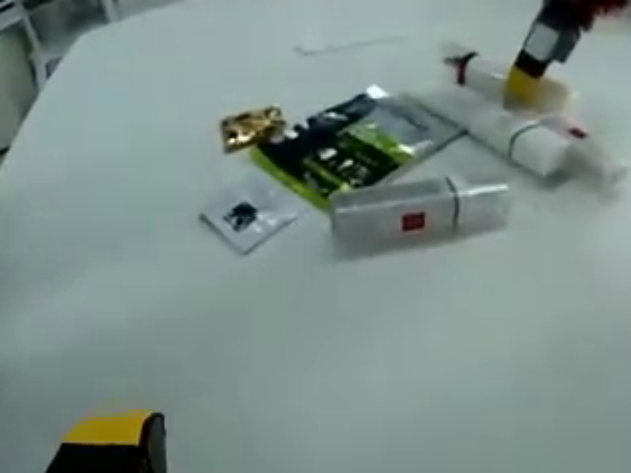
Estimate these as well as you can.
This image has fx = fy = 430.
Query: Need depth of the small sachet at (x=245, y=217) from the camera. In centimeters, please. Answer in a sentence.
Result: I'd estimate 31.4 cm.
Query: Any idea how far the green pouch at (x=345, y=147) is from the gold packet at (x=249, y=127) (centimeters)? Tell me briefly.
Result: About 10.8 cm, straight-line.
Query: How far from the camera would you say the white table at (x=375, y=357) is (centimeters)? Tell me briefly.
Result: Maybe 22.1 cm.
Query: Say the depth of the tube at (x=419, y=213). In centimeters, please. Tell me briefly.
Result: 26.7 cm.
